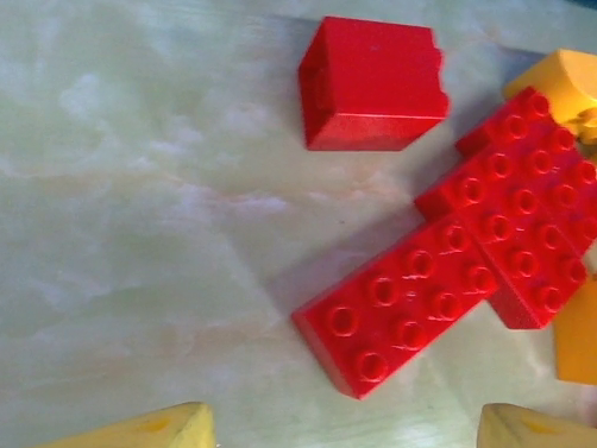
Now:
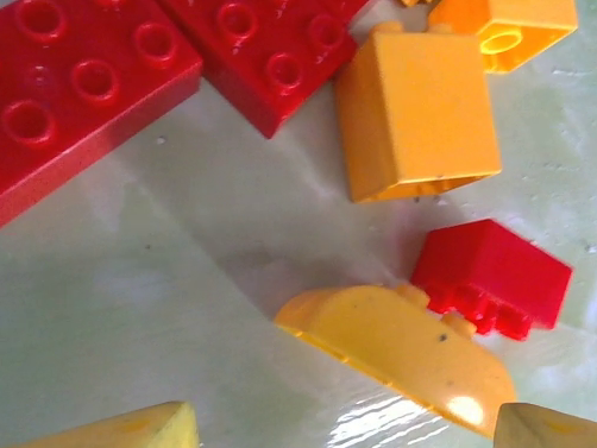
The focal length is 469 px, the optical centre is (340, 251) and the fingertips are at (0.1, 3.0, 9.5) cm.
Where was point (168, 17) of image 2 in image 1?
[483, 260]
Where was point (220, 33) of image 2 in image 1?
[514, 271]
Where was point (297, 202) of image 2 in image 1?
[521, 377]
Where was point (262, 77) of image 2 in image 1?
[535, 302]
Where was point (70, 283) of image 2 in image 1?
[381, 430]
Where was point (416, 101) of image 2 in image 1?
out of view
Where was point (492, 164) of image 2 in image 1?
out of view
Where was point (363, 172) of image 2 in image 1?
[576, 365]
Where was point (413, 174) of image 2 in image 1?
out of view
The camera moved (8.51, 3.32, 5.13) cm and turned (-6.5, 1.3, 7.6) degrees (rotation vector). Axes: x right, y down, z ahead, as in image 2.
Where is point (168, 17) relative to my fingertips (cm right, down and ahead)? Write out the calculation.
Same point in image 1: (483, 260)
Lens distortion: small
With the camera's turn undone = (483, 260) rotated by (6.5, -1.3, -7.6) degrees = (469, 189)
Shift in x = 469 - 168 = 301 px
Pixels from centre = 469 - 340 = 129 px
Depth = (focal length * move right - pixels from centre * move ahead) / shift = (469 * 8.51 - 129 * 5.13) / 301 = (3991.19 - 661.77) / 301 = 3329.42 / 301 = 11.1 cm
Right of the camera = (x - centre x) * depth / focal length = (168 - 340) * 11.1 / 469 = -4.1 cm
Down from the camera = (y - centre y) * depth / focal length = (17 - 251) * 11.1 / 469 = -5.5 cm
From the fingertips = (right, down, depth) - fingertips = (-4.1, -5.5, 11.1) - (0.1, 3.0, 9.5) = (-4.2, -8.5, 1.6) cm
Between the fingers? no
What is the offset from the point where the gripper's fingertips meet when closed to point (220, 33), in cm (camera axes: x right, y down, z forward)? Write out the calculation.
Same point in image 1: (514, 271)
Lens distortion: small
With the camera's turn undone = (514, 271) rotated by (6.5, -1.3, -7.6) degrees = (500, 195)
Shift in x = 500 - 220 = 280 px
Pixels from centre = 500 - 340 = 160 px
Depth = (focal length * move right - pixels from centre * move ahead) / shift = (469 * 8.51 - 160 * 5.13) / 280 = (3991.19 - 820.8) / 280 = 3170.39 / 280 = 11.3 cm
Right of the camera = (x - centre x) * depth / focal length = (220 - 340) * 11.3 / 469 = -2.9 cm
Down from the camera = (y - centre y) * depth / focal length = (33 - 251) * 11.3 / 469 = -5.3 cm
From the fingertips = (right, down, depth) - fingertips = (-2.9, -5.3, 11.3) - (0.1, 3.0, 9.5) = (-3.0, -8.3, 1.8) cm
Between the fingers? no
